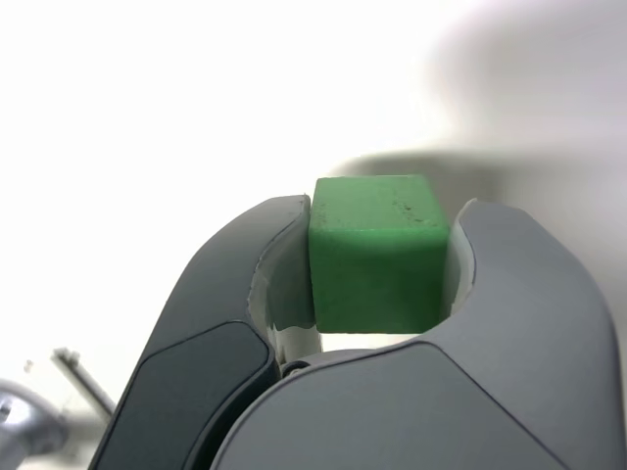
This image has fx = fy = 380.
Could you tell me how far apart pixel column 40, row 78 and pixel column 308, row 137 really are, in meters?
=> Approximately 0.151 m.
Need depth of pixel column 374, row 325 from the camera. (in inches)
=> Roughly 4.3 in.
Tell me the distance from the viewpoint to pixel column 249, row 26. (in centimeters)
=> About 16.9 cm from the camera.
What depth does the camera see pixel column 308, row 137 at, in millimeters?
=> Pixel column 308, row 137 sits about 188 mm away.
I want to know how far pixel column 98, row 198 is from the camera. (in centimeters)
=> It's 23.8 cm away.
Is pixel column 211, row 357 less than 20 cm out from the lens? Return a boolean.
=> True
